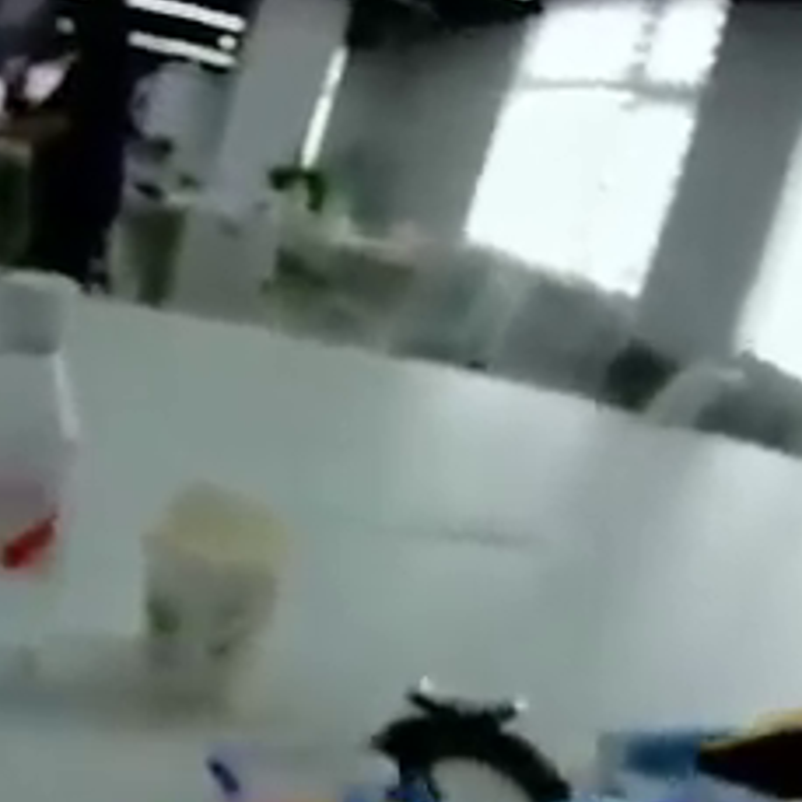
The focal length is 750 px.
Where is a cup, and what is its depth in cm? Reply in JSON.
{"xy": [211, 607], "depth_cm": 30.8}
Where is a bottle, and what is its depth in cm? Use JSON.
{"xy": [15, 439], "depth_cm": 26.1}
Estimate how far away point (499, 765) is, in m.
0.349
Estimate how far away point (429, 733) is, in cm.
34.4
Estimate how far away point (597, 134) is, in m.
3.498
